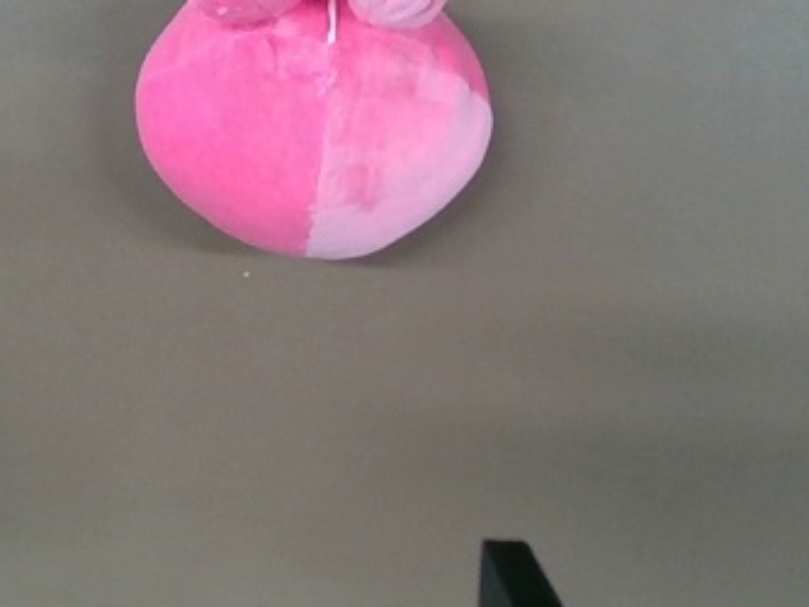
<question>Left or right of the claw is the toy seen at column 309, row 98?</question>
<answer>Right.</answer>
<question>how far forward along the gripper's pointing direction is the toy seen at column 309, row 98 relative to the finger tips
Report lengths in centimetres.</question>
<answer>28.2cm.</answer>
